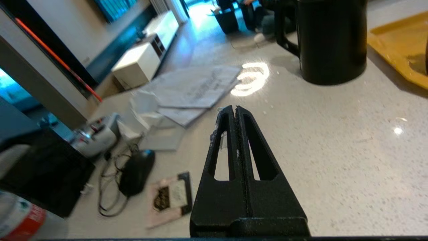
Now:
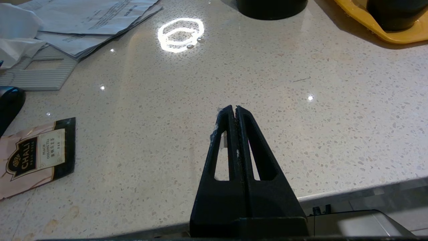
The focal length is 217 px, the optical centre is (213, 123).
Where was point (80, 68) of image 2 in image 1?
[188, 133]
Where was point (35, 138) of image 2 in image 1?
[167, 186]
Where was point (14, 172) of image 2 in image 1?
[158, 209]
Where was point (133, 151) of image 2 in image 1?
hidden
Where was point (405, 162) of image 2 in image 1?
out of view
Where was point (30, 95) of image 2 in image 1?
[159, 155]
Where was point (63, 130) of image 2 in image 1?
[183, 180]
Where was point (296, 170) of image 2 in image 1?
[362, 220]
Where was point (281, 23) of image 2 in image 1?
[342, 88]
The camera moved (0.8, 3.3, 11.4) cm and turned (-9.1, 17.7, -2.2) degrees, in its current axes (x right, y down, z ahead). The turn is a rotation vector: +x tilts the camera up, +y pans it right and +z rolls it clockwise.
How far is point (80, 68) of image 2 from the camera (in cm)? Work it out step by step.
Match in image 1: (188, 133)
Lens distortion: small
With the camera's turn undone = (188, 133) rotated by (9.1, -17.7, 2.2) degrees = (115, 95)
Parallax in x = 115 - 80 = 35 px
Pixels from centre = 115 - 213 = -98 px
Depth = (focal length · move right - pixels from centre · move ahead) / parallax = (217 · 0.8 - (-98) · 11.4) / 35 = (173.6 - (-1117.2)) / 35 = 1290.8 / 35 = 36.9 cm
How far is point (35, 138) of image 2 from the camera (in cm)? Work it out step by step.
Match in image 1: (167, 186)
Lens distortion: small
With the camera's turn undone = (167, 186) rotated by (9.1, -17.7, 2.2) degrees = (90, 152)
Parallax in x = 90 - 35 = 55 px
Pixels from centre = 90 - 213 = -123 px
Depth = (focal length · move right - pixels from centre · move ahead) / parallax = (217 · 0.8 - (-123) · 11.4) / 55 = (173.6 - (-1402.2)) / 55 = 1575.8 / 55 = 28.7 cm
